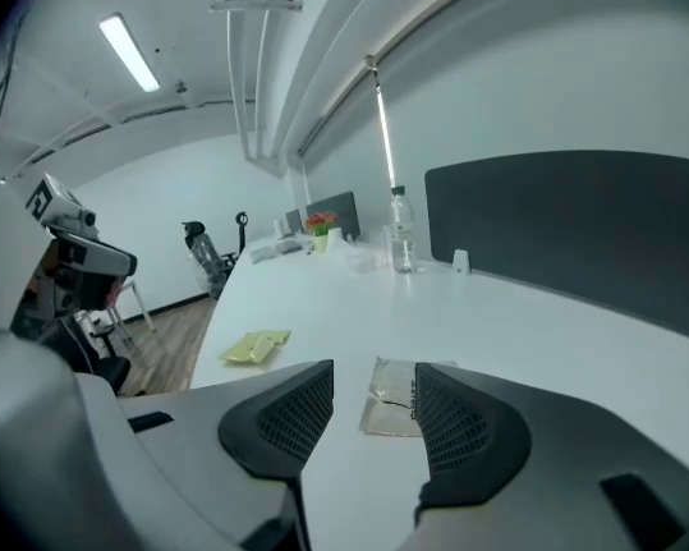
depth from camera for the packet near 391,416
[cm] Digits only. 15.8
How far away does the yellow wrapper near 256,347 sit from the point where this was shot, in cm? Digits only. 29.2
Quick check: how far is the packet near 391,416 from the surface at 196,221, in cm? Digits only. 241.7
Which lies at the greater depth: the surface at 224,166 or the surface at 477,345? surface at 224,166
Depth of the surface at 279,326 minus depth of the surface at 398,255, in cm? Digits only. -10.6
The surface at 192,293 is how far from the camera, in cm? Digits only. 284.8
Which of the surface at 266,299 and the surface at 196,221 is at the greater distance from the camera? surface at 196,221
